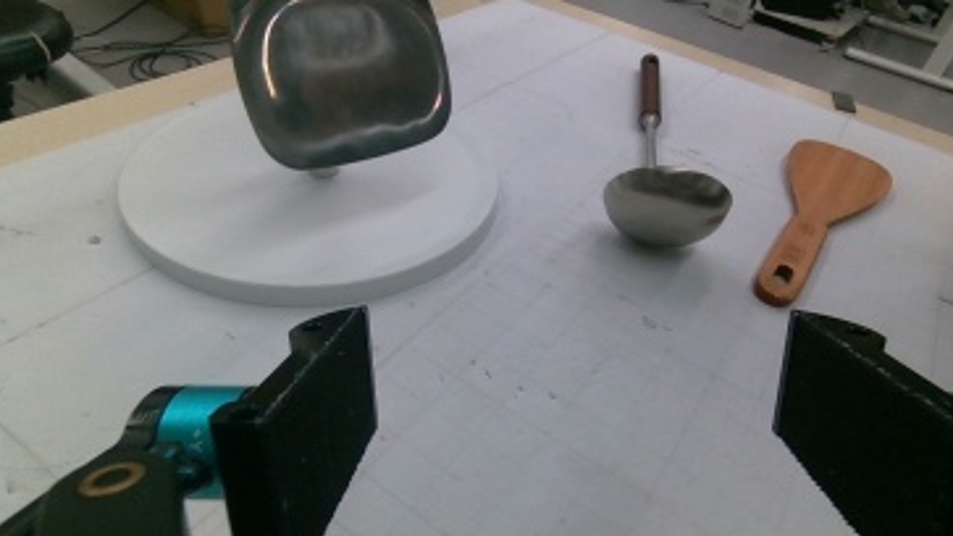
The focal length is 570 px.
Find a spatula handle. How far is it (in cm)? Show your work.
Location: (788, 264)
Edge pixels: (769, 250), (809, 270)
Span in the image = sqrt((809 - 769)^2 + (270 - 250)^2) = 45 px
Physical span ≈ 2.5 cm
Depth = focal length * physical span / span in the image = 570 * 2.5 / 45 = 31.7 cm
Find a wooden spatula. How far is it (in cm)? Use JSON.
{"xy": [838, 182], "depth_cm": 41.8}
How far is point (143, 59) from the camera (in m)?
1.80
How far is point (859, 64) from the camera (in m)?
2.71
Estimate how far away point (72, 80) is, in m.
1.44
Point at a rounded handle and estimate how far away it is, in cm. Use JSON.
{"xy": [649, 64], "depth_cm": 51.0}
